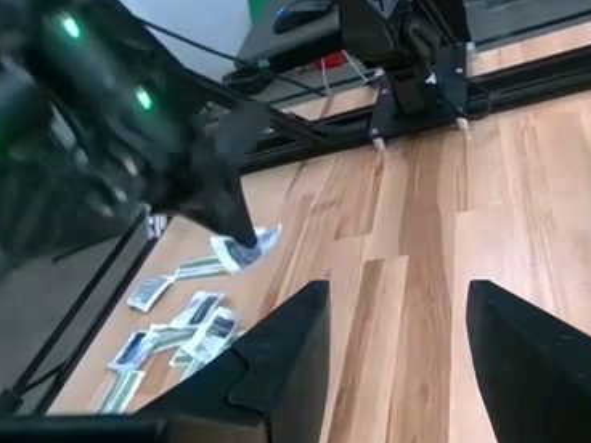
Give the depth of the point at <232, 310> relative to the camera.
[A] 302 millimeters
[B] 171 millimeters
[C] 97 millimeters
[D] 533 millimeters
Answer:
[D]
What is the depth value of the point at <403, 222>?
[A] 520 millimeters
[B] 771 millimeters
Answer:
[A]
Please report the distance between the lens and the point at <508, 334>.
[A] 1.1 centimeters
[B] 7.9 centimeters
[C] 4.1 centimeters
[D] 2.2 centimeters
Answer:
[B]
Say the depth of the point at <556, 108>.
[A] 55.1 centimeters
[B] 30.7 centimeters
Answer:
[A]
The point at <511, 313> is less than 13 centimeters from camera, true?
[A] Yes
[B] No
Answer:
[A]
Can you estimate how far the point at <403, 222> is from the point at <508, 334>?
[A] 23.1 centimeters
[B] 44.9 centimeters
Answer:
[B]
